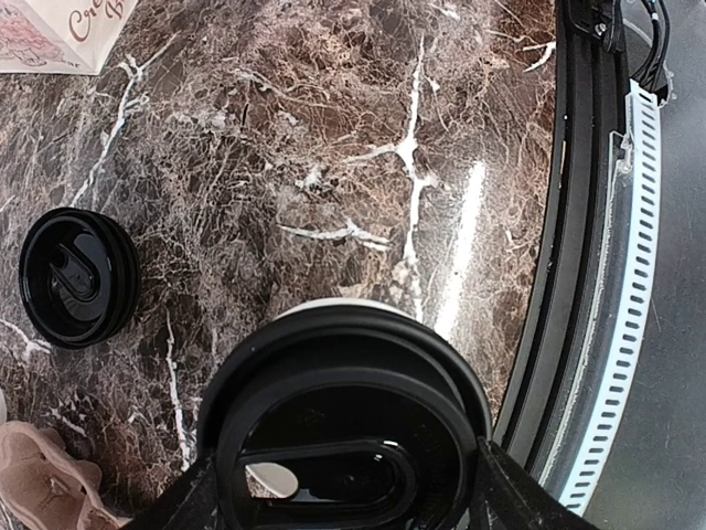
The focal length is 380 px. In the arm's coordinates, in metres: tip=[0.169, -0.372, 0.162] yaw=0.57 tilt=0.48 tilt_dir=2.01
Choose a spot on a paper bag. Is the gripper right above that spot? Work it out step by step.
Paper bag: at (70, 32)
Going straight down, the gripper lands at: (353, 467)
Gap right in the image ≈ -0.191 m
Gap up in the image ≈ 0.232 m
Image right, in the arm's axes = (cos(yaw), sin(yaw)) = (cos(0.57), sin(0.57)) = (0.842, 0.540)
Image up, in the arm's axes = (-sin(yaw), cos(yaw)) = (-0.540, 0.842)
Move = gap right * image right + gap up * image up = -0.191 * (0.842, 0.540) + 0.232 * (-0.540, 0.842) = (-0.286, 0.092) m
Goal = tip + move = (0.169, -0.372) + (-0.286, 0.092) = (-0.117, -0.280) m
Length of the move = sqrt((-0.286)^2 + 0.092^2) = 0.300 m
Lined up (within 0.02 m)? 0.300 >= 0.02, so no
